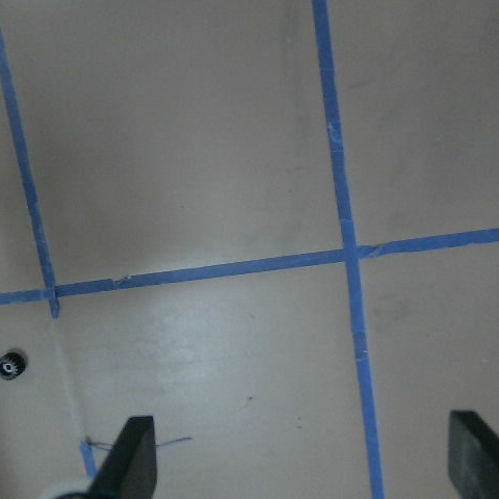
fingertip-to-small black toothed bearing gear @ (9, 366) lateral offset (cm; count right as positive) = -23.0
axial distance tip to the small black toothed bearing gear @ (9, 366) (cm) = 24.7
